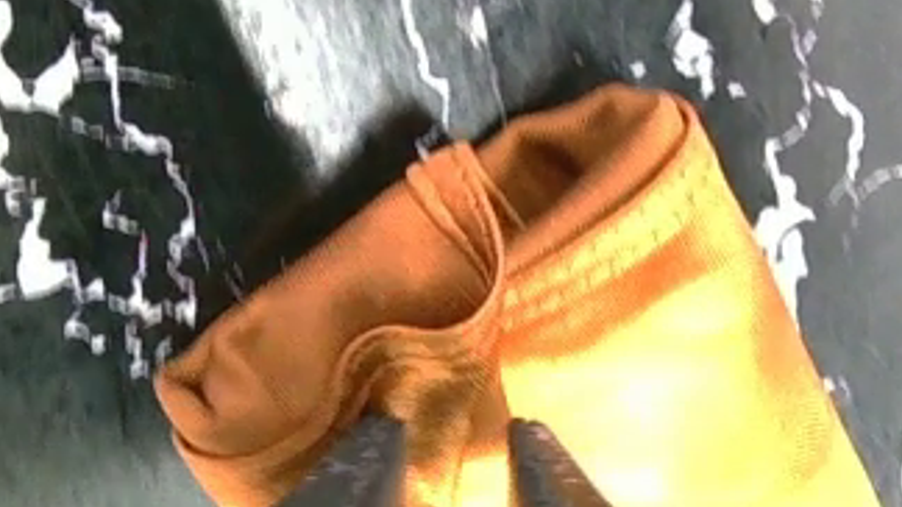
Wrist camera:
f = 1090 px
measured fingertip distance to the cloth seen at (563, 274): 1.1 in
